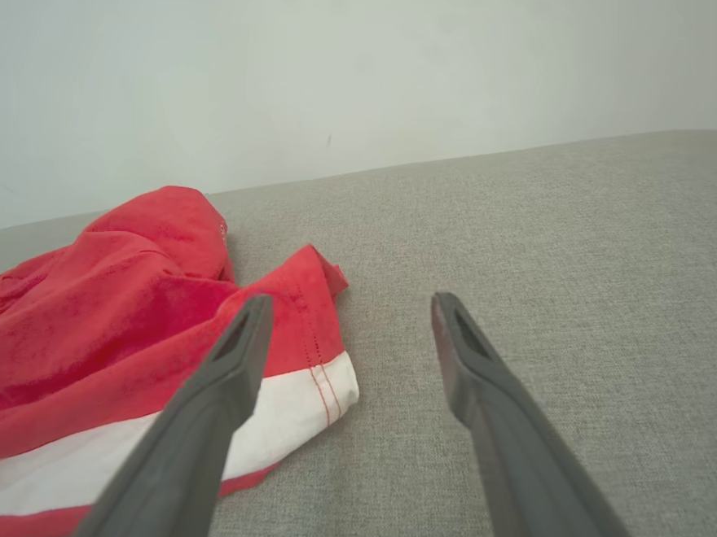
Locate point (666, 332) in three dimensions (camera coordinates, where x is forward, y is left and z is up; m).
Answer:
(0.187, -0.150, -0.031)

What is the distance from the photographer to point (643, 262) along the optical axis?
0.229 m

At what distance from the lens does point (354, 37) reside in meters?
0.537

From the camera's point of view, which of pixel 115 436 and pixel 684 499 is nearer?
pixel 684 499

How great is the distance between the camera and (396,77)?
0.556m

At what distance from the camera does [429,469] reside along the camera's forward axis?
0.158 m

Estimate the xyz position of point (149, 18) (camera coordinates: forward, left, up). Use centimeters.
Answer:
(54.9, 27.8, 33.4)

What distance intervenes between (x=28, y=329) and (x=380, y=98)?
1.634ft

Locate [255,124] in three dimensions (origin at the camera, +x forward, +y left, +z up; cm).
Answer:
(60.8, 15.1, 21.3)

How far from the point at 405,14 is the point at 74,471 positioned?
570 mm

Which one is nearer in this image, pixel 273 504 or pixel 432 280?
pixel 273 504

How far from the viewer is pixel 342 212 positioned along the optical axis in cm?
35.1

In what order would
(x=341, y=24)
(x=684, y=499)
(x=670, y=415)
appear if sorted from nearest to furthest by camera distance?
(x=684, y=499)
(x=670, y=415)
(x=341, y=24)

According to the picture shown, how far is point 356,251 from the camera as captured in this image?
290 millimetres

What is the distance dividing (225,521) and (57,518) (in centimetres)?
7.6

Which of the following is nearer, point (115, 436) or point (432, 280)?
point (115, 436)

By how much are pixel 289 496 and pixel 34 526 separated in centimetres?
11.5

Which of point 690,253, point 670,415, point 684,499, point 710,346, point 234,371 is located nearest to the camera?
point 234,371

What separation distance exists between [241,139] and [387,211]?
0.377 metres

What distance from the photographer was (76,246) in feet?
0.817

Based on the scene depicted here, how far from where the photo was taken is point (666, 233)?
0.249 meters

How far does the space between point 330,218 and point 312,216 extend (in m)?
0.020

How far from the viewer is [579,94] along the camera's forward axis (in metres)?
0.540
